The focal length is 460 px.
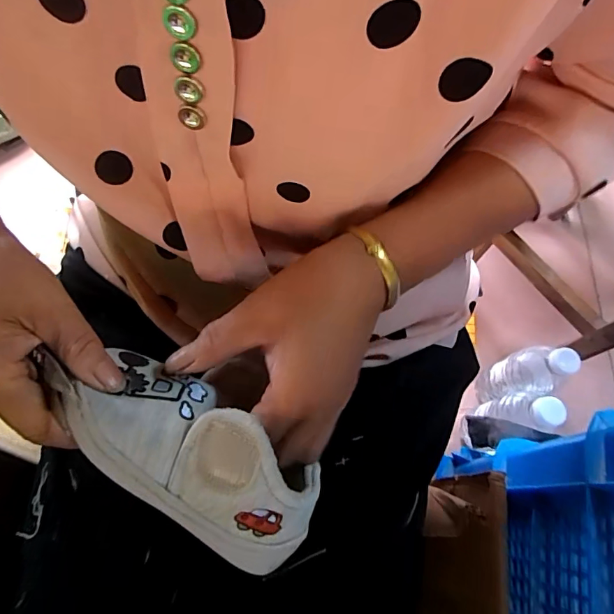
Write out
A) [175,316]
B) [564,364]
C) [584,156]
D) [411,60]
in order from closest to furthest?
[411,60]
[584,156]
[175,316]
[564,364]

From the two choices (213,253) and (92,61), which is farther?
(213,253)

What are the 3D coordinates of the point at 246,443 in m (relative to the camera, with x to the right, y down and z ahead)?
(-0.029, 0.062, 0.217)

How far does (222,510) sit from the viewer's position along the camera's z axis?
0.228 metres

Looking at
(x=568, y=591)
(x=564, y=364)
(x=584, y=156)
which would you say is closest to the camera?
(x=584, y=156)

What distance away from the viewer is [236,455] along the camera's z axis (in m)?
0.219

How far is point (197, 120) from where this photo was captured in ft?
0.626

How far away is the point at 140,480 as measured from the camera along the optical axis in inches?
8.79

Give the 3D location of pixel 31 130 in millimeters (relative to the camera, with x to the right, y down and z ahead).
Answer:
(-127, -82, 199)

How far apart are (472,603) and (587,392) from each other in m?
0.502

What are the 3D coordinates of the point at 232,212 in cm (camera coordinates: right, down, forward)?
(-4.3, -5.4, 25.1)

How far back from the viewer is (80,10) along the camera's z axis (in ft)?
0.542

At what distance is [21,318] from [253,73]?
159mm

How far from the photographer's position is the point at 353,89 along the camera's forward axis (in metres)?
0.173

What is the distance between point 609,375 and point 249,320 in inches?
29.17

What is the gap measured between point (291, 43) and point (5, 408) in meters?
0.201

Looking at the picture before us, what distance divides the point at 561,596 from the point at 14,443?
1.532ft

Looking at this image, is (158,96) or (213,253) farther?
(213,253)

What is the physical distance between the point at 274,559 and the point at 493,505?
0.765 feet

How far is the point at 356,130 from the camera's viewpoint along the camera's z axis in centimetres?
18.9

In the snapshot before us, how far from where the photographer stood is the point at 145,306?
31.9 cm

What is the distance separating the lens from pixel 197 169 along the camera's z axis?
0.223m

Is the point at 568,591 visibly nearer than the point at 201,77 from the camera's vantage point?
No
